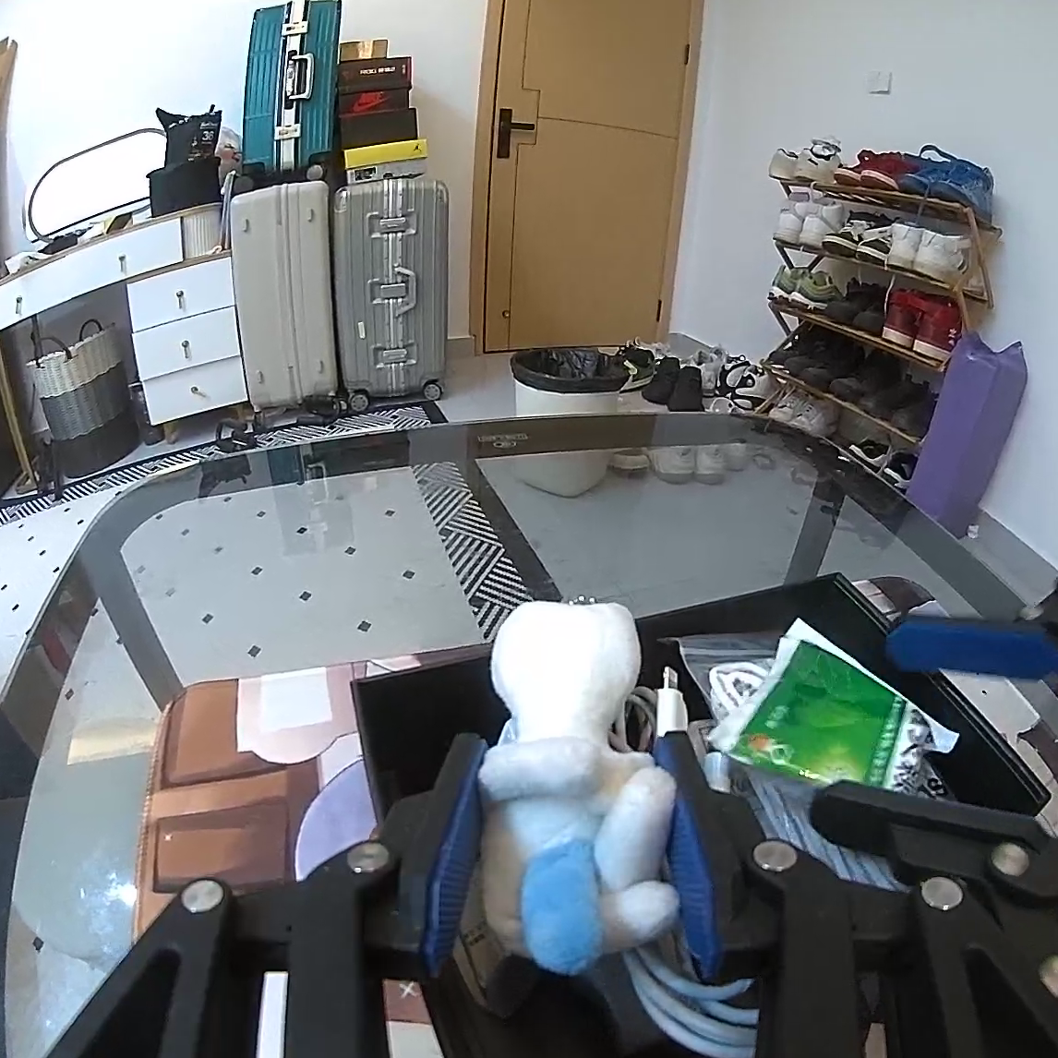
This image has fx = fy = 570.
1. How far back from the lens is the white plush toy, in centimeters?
Roughly 10.1cm.
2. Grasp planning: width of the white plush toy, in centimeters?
About 3.6cm across.
